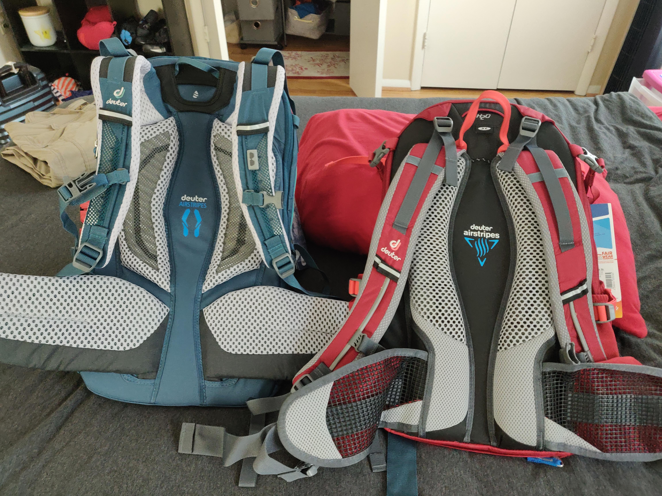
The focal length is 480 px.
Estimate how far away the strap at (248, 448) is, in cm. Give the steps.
Opposite edges: (180, 435), (317, 467)
Physical size: about 17.5 cm
Size in the image = sqrt((317 - 180)^2 + (467 - 435)^2) = 141 px
Distance = focal length * physical size / size in the image = 480 * 17.5 / 141 = 59.6 cm
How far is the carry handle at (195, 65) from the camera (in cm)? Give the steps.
Opposite edges: (174, 68), (218, 71)
Physical size: about 6.5 cm
Size in the image = sqrt((218 - 174)^2 + (71 - 68)^2) = 44 px
Distance = focal length * physical size / size in the image = 480 * 6.5 / 44 = 70.9 cm
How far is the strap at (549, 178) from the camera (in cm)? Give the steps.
Opposite edges: (522, 119), (564, 251)
Physical size: about 19.7 cm
Size in the image = sqrt((564 - 522)^2 + (251 - 119)^2) = 139 px
Distance = focal length * physical size / size in the image = 480 * 19.7 / 139 = 68.0 cm
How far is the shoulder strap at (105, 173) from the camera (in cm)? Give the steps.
Opposite edges: (132, 56), (74, 267)
Physical size: about 29.9 cm
Size in the image = sqrt((132 - 74)^2 + (267 - 56)^2) = 219 px
Distance = focal length * physical size / size in the image = 480 * 29.9 / 219 = 65.5 cm
